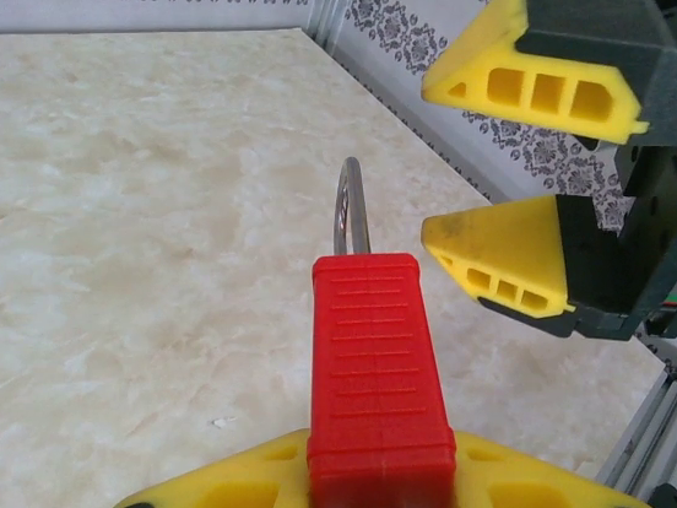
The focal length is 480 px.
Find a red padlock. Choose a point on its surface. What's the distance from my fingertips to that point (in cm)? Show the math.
Where the fingertips would meet: pixel (382, 455), depth ≈ 9.4 cm
Red padlock: pixel (378, 373), depth ≈ 7.6 cm
Ahead = object depth − fingertip depth = 7.6 − 9.4 = -1.8 cm
Right of the fingertips ≈ -0.1 cm
Down from the fingertips ≈ -1.9 cm
Distance = √(ahead² + right² + down²) = √((-1.8)² + (-0.1)² + (-1.9)²) = 2.6 cm
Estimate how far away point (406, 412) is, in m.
0.071
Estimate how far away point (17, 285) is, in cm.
33.7
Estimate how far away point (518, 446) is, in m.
0.404
